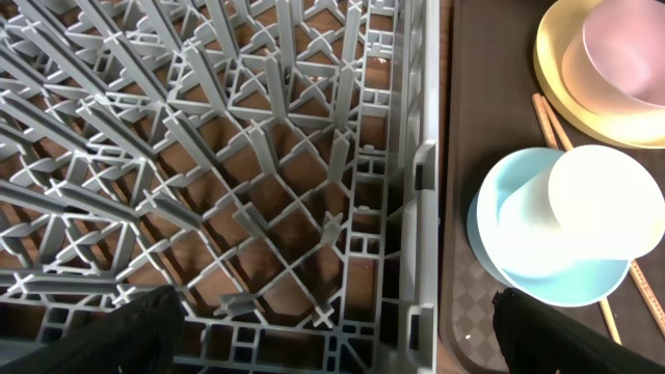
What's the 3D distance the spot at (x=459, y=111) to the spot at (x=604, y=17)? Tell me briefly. Straight-line distance, the spot at (x=459, y=111) to the spot at (x=604, y=17): 18.1 cm.
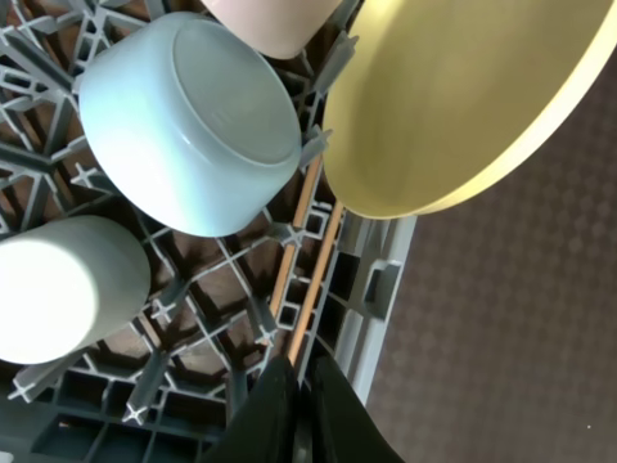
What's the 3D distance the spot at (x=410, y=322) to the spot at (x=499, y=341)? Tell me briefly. Straight-line distance, the spot at (x=410, y=322) to the spot at (x=499, y=341): 7.9 cm.
